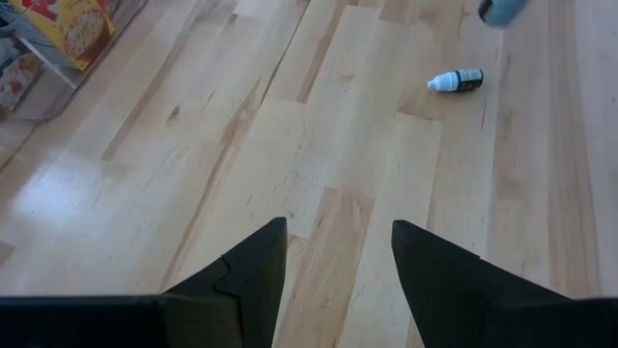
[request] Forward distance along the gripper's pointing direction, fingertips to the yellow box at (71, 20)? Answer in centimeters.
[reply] Approximately 26 centimeters.
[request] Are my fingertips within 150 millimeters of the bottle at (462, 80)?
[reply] no
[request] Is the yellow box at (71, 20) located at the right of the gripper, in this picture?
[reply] no
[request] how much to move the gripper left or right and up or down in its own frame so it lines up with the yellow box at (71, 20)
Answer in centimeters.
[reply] Left: 26 centimeters / up: 10 centimeters.
